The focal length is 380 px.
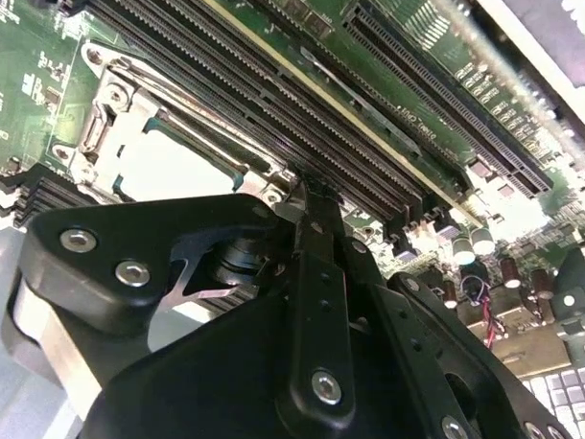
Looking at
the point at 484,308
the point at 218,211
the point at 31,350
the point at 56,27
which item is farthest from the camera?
the point at 484,308

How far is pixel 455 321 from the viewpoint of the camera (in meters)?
0.11

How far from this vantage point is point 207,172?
151 mm

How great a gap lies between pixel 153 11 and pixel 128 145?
5.2cm

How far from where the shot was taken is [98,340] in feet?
0.22

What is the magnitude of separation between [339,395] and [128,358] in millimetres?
37

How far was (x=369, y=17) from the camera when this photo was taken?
0.10 m

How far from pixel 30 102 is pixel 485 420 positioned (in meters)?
0.19

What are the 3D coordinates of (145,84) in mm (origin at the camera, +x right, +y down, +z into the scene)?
(-52, -47, 132)

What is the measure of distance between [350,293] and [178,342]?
0.171 feet

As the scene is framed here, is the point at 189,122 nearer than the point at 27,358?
No

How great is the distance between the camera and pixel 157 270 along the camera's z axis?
0.242 ft

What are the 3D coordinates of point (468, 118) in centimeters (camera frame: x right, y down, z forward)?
(5.3, -3.0, 11.4)

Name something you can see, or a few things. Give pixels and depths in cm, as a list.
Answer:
- thin metal lever (198, 111): 13.8 cm
- cpu (171, 170): 15.2 cm

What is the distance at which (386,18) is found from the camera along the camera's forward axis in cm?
10.7

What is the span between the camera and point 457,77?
0.383ft

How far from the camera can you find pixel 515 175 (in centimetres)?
12.6

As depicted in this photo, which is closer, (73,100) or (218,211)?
(218,211)
